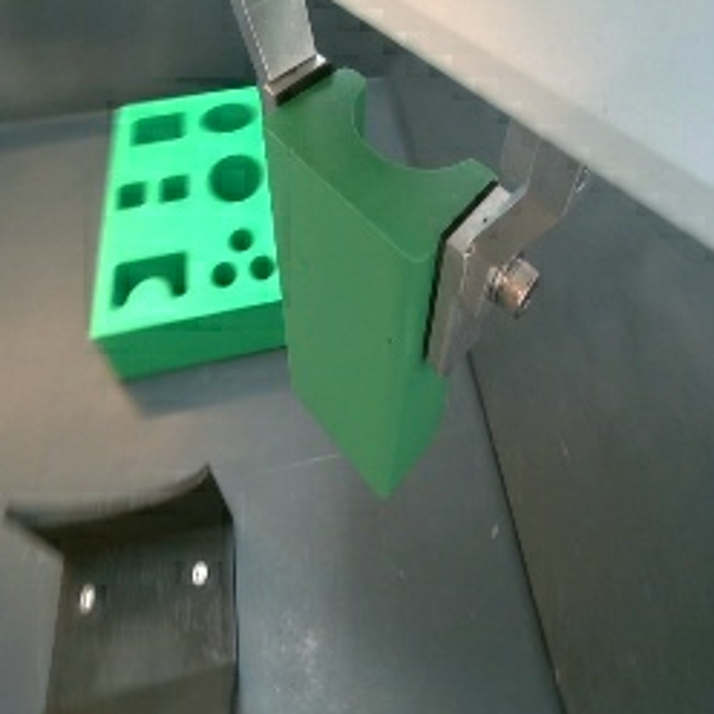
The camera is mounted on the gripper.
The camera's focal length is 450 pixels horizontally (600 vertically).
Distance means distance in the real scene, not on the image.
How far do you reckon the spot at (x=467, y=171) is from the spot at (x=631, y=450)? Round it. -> Roughly 23 centimetres.
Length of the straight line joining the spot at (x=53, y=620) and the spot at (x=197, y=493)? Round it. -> Roughly 13 centimetres.
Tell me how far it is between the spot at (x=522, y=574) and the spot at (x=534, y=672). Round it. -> Roughly 5 centimetres.
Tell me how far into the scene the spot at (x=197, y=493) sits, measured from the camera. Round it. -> Roughly 28 centimetres.
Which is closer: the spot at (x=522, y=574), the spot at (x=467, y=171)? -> The spot at (x=467, y=171).
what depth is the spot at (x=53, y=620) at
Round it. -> Roughly 30 centimetres.
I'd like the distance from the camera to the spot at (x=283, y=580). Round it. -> Roughly 32 centimetres.
